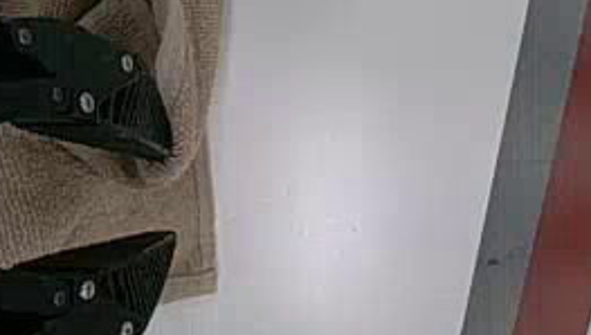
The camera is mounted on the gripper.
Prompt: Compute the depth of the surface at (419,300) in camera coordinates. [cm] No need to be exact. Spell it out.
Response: Forty-two centimetres

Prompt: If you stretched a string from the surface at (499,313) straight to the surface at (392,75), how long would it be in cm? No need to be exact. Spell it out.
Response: Two hundred one centimetres

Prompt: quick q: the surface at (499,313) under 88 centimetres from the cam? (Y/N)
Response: N

